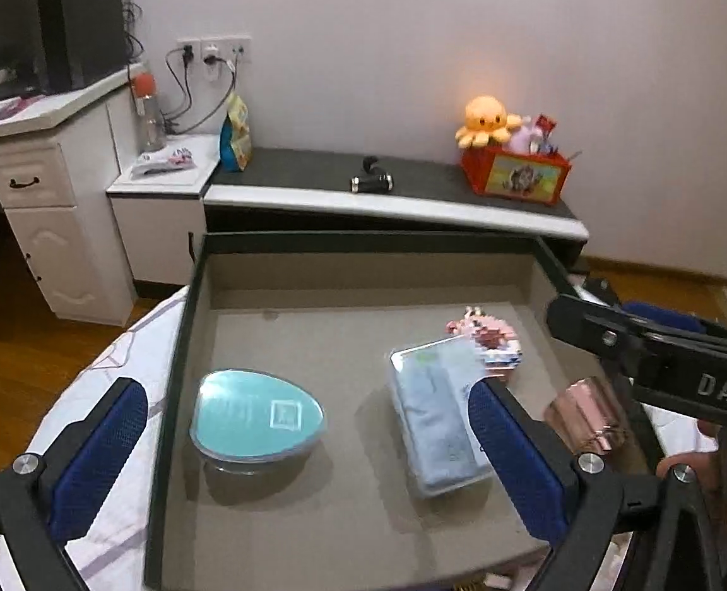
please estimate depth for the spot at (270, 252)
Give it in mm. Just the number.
279
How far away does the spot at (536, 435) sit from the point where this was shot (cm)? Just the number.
8.3
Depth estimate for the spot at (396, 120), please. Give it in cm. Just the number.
120.1
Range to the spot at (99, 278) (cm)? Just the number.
93.7
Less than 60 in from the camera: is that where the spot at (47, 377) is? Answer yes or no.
Yes
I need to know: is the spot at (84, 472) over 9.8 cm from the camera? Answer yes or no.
No
